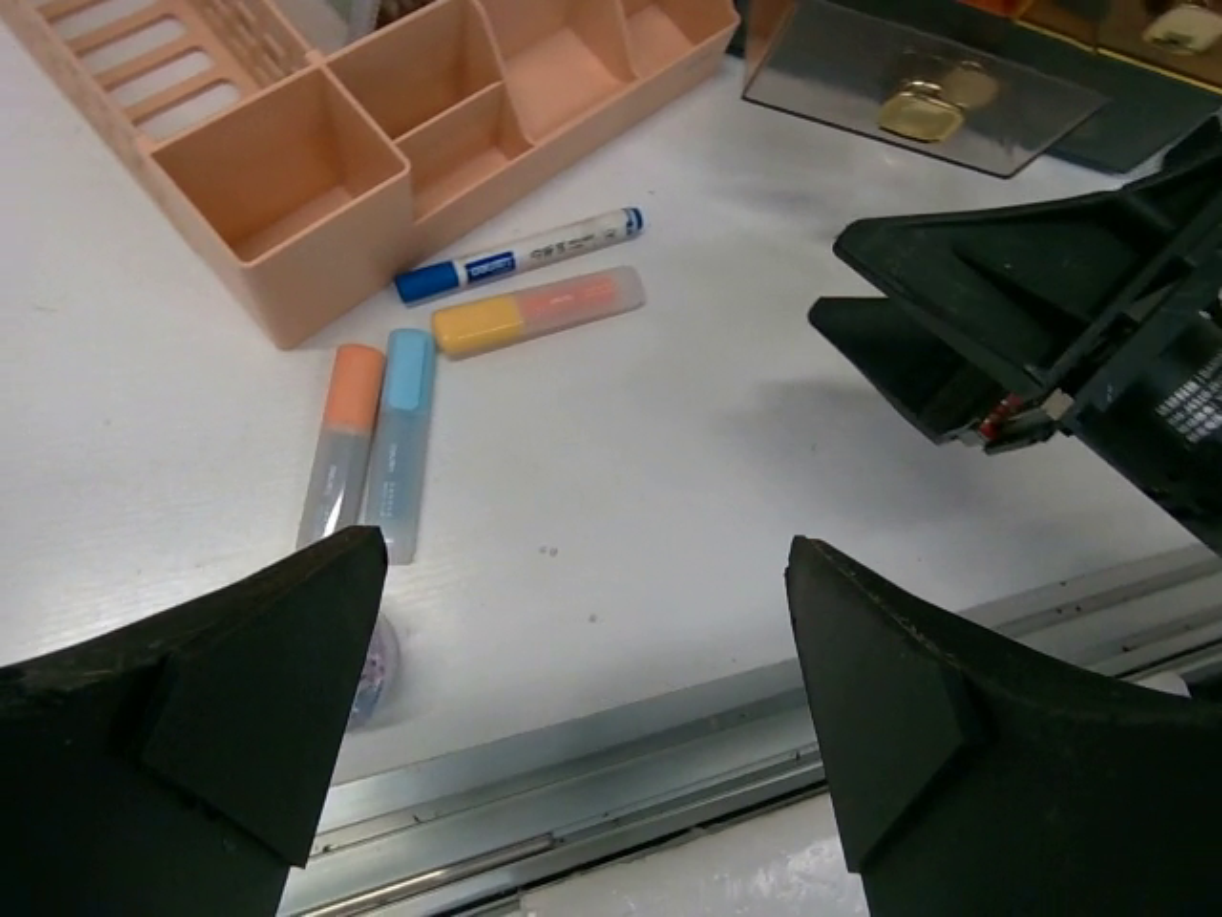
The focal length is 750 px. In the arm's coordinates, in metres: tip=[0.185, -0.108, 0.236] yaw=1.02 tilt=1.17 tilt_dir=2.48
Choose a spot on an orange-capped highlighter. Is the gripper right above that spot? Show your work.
Orange-capped highlighter: at (493, 323)
Where the gripper would land: (483, 625)
Error right in the image ~ -0.005 m
Error up in the image ~ 0.151 m
Image right, in the arm's axes = (cos(yaw), sin(yaw)) = (cos(1.02), sin(1.02)) = (0.523, 0.852)
Image up, in the arm's axes = (-sin(yaw), cos(yaw)) = (-0.852, 0.523)
Move = error right * image right + error up * image up = -0.005 * (0.523, 0.852) + 0.151 * (-0.852, 0.523) = (-0.131, 0.075) m
Target = tip + move = (0.185, -0.108) + (-0.131, 0.075) = (0.054, -0.033) m
Length of the move = sqrt((-0.131)**2 + 0.075**2) = 0.151 m
Lined up (within 0.02 m)? 0.151 >= 0.02, so no
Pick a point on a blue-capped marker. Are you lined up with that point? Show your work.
Blue-capped marker: at (575, 239)
Where the gripper would land: (483, 625)
Error right in the image ~ 0.038 m
Error up in the image ~ 0.208 m
Image right, in the arm's axes = (cos(yaw), sin(yaw)) = (cos(1.02), sin(1.02)) = (0.523, 0.852)
Image up, in the arm's axes = (-sin(yaw), cos(yaw)) = (-0.852, 0.523)
Move = error right * image right + error up * image up = 0.038 * (0.523, 0.852) + 0.208 * (-0.852, 0.523) = (-0.157, 0.141) m
Target = tip + move = (0.185, -0.108) + (-0.157, 0.141) = (0.028, 0.033) m
Length of the move = sqrt((-0.157)**2 + 0.141**2) = 0.211 m
Lined up (within 0.02 m)? 0.211 >= 0.02, so no
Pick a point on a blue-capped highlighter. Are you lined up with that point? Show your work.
Blue-capped highlighter: at (401, 440)
Where the gripper would land: (483, 625)
Error right in the image ~ -0.045 m
Error up in the image ~ 0.086 m
Image right, in the arm's axes = (cos(yaw), sin(yaw)) = (cos(1.02), sin(1.02)) = (0.523, 0.852)
Image up, in the arm's axes = (-sin(yaw), cos(yaw)) = (-0.852, 0.523)
Move = error right * image right + error up * image up = -0.045 * (0.523, 0.852) + 0.086 * (-0.852, 0.523) = (-0.097, 0.007) m
Target = tip + move = (0.185, -0.108) + (-0.097, 0.007) = (0.088, -0.101) m
Length of the move = sqrt((-0.097)**2 + 0.007**2) = 0.097 m
Lined up (within 0.02 m)? 0.097 >= 0.02, so no
